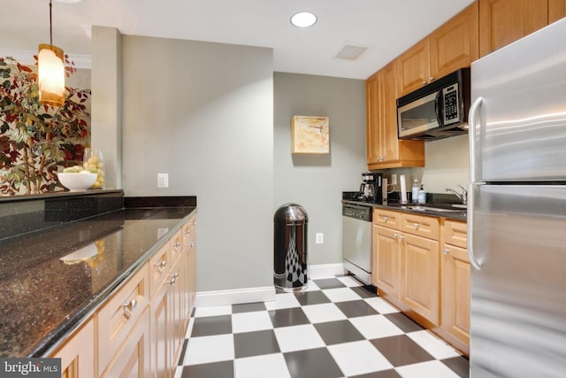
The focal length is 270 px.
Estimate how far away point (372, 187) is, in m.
3.05
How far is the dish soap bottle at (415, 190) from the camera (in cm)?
279.3
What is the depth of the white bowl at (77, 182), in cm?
176.2
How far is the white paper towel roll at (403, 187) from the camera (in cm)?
285.7
